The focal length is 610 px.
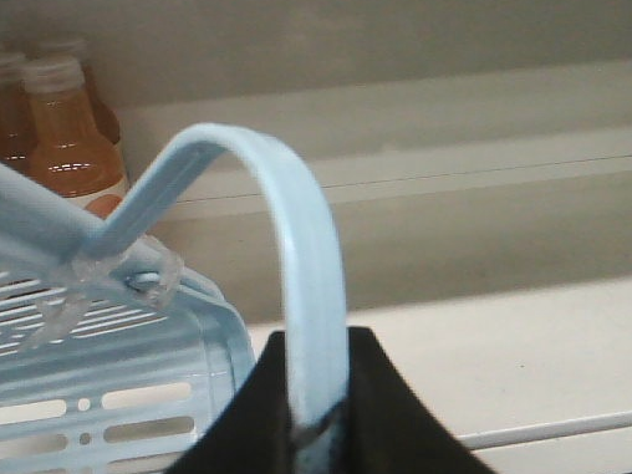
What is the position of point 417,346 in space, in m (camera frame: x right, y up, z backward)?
(0.072, -0.078, -0.443)

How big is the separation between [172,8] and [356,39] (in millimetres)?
174

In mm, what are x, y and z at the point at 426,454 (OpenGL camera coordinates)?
(14, -27, -79)

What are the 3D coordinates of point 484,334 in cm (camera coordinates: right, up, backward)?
(12.3, -7.1, -45.2)

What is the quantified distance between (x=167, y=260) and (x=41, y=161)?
312mm

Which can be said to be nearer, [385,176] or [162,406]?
[162,406]

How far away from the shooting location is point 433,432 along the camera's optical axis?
85mm

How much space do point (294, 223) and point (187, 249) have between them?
1.623 feet

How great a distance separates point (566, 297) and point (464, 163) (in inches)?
8.74

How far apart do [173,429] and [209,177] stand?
1.027ft

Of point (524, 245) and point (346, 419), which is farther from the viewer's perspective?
point (524, 245)

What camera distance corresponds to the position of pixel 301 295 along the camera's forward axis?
9.3 cm

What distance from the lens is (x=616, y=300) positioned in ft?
1.59

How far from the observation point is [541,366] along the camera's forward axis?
0.42 meters

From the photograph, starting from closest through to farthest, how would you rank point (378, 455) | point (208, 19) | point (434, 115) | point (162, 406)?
point (378, 455) < point (162, 406) < point (208, 19) < point (434, 115)

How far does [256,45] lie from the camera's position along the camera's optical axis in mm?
579

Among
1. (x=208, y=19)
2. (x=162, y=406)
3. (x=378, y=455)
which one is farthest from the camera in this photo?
(x=208, y=19)

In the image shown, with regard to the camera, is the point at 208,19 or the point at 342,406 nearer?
the point at 342,406

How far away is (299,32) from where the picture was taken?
578mm

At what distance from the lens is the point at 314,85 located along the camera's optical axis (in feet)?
1.99

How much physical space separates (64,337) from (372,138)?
0.40 metres

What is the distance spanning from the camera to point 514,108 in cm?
64.4

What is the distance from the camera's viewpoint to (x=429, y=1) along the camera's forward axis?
22.79 inches
